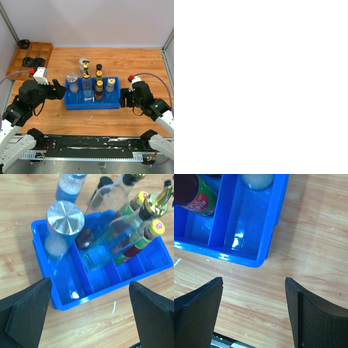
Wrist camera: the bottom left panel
With respect to the gripper, is the bin at pixel (x=60, y=265) located on the left or on the right?
left
How far forward along the tool axis does the bin at pixel (x=60, y=265) sit relative to the gripper's fingertips?
17.6cm
